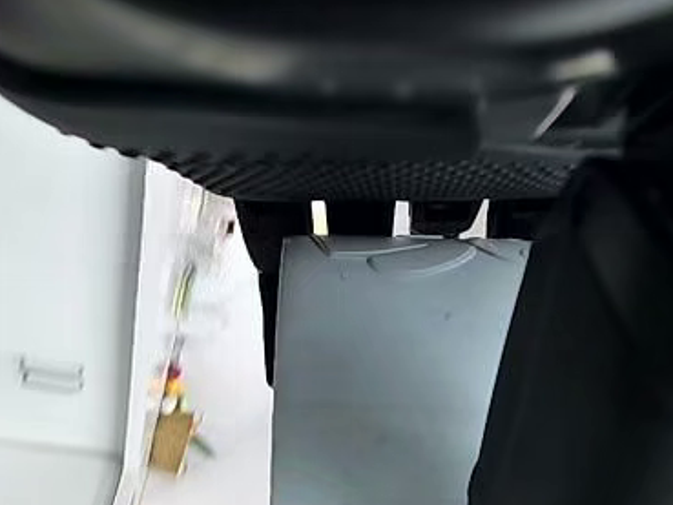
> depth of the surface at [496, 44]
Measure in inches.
1.8
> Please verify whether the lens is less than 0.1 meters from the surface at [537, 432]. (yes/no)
Yes.
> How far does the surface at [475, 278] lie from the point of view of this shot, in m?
0.097
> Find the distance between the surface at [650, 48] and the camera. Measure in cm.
4.4
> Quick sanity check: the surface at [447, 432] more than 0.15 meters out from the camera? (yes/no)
No.
